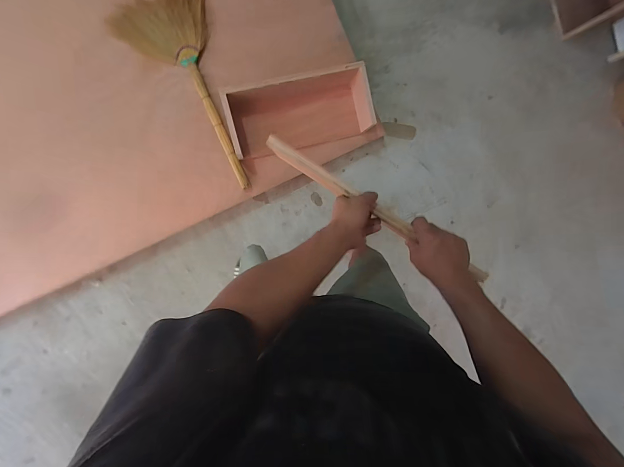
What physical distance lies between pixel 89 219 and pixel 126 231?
13.5cm

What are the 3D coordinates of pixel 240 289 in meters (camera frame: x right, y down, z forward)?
(-0.087, 0.068, 0.354)

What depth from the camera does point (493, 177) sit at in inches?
52.89

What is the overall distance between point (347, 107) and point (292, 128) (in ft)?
0.740

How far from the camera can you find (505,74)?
1280mm

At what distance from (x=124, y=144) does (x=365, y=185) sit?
99.4 centimetres

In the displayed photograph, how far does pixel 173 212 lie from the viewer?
1.186 metres

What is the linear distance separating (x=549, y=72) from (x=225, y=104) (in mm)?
1510

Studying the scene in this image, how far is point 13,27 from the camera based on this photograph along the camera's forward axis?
3.481 ft

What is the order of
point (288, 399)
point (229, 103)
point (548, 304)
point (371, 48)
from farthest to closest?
1. point (548, 304)
2. point (371, 48)
3. point (229, 103)
4. point (288, 399)

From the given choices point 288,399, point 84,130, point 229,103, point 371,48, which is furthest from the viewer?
point 371,48

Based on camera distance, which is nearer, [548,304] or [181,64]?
[181,64]

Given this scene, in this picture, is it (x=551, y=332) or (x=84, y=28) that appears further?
(x=551, y=332)

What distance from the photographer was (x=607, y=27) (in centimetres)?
137.8

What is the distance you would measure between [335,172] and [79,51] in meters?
1.087

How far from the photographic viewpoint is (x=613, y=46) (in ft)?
4.409

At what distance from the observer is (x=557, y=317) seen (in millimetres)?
1544

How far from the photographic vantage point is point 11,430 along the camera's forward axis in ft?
4.229

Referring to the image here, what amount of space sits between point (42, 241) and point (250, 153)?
0.878 meters

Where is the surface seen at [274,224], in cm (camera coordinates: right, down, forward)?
(-16.9, -4.0, 130.2)

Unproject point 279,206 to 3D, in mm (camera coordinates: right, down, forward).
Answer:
(-144, -121, 1291)

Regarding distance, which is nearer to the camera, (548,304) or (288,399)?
(288,399)

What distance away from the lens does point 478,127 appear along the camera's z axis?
1.377m
